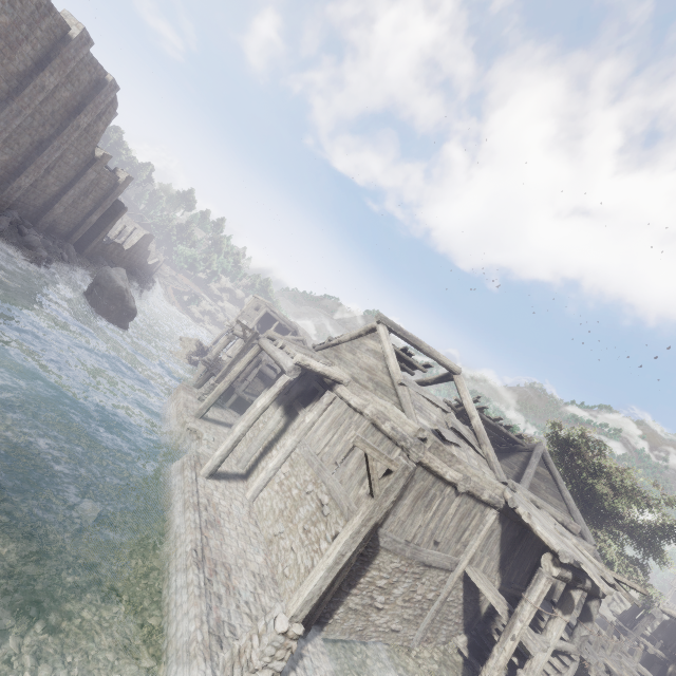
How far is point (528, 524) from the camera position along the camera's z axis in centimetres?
1079

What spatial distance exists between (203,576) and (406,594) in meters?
6.27

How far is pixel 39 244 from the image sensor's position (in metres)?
25.4

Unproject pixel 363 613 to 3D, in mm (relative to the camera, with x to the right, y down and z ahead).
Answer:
(749, 7969, 9789)

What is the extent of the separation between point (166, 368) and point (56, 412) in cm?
1395

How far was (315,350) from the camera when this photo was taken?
55.3 ft

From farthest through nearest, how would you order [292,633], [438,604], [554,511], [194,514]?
[554,511] → [438,604] → [194,514] → [292,633]

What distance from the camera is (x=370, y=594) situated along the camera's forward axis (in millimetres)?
9711

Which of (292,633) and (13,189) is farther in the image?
(13,189)

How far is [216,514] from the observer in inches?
409

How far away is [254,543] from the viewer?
10477 mm

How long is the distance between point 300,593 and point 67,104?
3174 cm

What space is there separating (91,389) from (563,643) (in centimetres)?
2022

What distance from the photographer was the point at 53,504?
27.1ft

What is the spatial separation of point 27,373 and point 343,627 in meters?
13.8

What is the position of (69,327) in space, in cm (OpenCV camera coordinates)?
(-1551, -58, 1950)

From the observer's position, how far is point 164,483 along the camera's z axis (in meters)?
11.9

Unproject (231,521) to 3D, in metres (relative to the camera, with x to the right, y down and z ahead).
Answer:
(-3.36, 5.79, 10.69)

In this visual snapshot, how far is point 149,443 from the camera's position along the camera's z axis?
1398 centimetres

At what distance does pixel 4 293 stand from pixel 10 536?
1585 centimetres

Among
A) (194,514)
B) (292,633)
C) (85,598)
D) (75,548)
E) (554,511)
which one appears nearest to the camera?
(292,633)

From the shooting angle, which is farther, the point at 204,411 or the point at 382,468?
the point at 204,411
